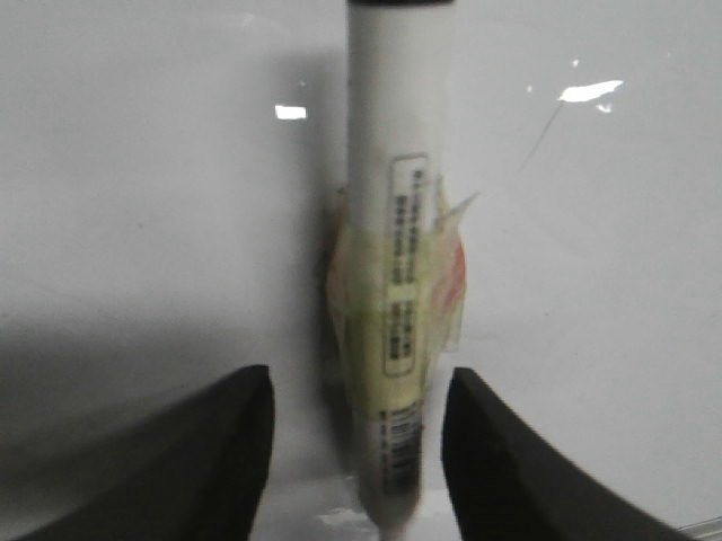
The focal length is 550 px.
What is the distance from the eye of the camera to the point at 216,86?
102 millimetres

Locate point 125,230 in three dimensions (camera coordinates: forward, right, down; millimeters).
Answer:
(106, -45, -3)

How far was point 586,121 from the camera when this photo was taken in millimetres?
121

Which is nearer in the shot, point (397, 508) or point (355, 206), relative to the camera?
point (355, 206)

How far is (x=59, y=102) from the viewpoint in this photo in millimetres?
97

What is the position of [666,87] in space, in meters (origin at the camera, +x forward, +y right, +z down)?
(0.123, 0.067, -0.035)

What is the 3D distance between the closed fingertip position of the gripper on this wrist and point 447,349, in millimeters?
26

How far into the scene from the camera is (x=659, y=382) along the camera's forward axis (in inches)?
5.99

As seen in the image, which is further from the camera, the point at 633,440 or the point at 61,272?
the point at 633,440

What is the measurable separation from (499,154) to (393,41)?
2.16 inches

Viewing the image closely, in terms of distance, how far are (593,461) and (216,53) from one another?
0.14m

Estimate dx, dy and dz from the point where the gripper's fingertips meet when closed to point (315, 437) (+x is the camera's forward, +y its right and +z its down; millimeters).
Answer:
(15, -11, 12)

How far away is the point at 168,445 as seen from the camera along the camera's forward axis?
0.402 ft

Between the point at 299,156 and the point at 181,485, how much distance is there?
6.2 centimetres

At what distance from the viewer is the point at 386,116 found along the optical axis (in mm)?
76

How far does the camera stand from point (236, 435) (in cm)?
8.5

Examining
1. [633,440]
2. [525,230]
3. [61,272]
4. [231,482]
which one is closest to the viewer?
[231,482]

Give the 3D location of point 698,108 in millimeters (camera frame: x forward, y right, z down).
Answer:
(127, 76, -32)

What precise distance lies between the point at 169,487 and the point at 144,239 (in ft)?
0.17

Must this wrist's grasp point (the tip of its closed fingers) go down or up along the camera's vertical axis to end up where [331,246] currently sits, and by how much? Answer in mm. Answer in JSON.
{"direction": "up", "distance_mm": 33}

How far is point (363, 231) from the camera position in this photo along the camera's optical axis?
0.09m

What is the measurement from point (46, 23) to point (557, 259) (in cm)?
11.3

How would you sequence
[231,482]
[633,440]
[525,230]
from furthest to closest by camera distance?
[633,440]
[525,230]
[231,482]

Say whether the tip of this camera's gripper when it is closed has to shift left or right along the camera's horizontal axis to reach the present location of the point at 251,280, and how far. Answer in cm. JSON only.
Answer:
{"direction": "left", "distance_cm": 2.2}

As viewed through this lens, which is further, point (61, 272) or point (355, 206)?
point (61, 272)

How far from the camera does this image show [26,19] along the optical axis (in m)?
0.09

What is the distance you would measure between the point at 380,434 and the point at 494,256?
1.88 inches
